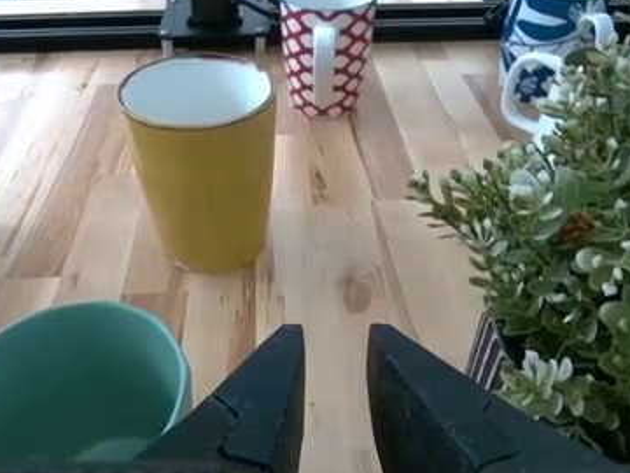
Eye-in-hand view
1. If you subtract the horizontal image position of the yellow-patterned mug at pixel (195, 97) from that of the teal mug at pixel (67, 393), measured from the left edge, is the result positive?
no
2. If you crop this photo from the top edge downward, is the yellow-patterned mug at pixel (195, 97) the last of the two to be cut away, compared with the teal mug at pixel (67, 393)?
no
3. If a line-scan sensor read this frame column by column starting from the left edge, which would it capture first, the yellow-patterned mug at pixel (195, 97) or the teal mug at pixel (67, 393)?
the teal mug
4. If depth keying removed only the more distant of the handle at pixel (324, 34) and the teal mug at pixel (67, 393), would the teal mug at pixel (67, 393) disappear from the picture?
no
